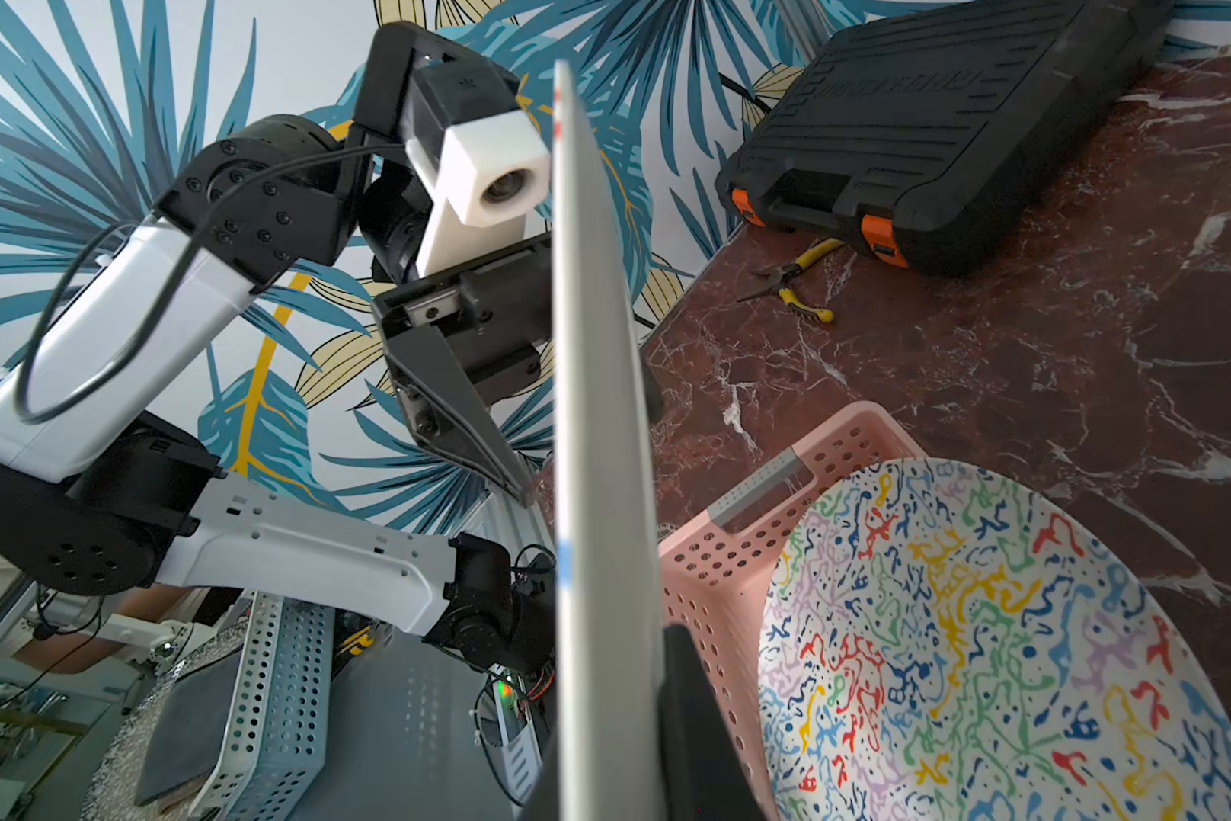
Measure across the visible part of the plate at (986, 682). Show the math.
Real span ≈ 23.6 cm
Opposite edges: (760, 640), (1181, 640)
Span in pixels = 1181 - 760 = 421 px
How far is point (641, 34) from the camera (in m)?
0.681
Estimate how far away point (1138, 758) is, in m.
0.198
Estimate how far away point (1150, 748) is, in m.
0.195
